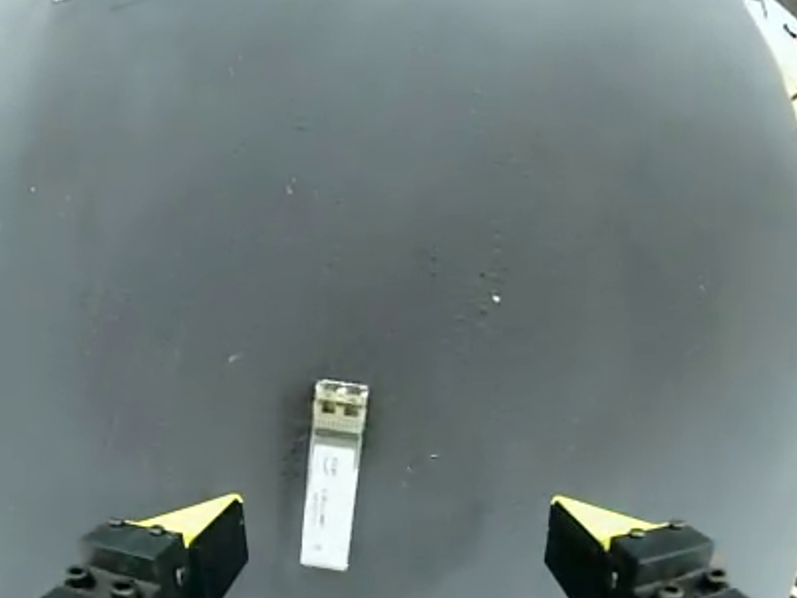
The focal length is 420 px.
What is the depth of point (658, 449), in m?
0.124
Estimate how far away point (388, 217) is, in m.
0.123
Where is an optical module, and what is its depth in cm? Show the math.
Position in the image: (330, 501)
Endpoints: (307, 471), (359, 478)
Apparent span = sqrt((359 - 307)**2 + (478 - 471)**2) = 52 px
Actual span ~ 1.5 cm
Distance from the camera = focal length * actual span / apparent span = 420 * 1.5 / 52 = 12.1 cm
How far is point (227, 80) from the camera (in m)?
0.123
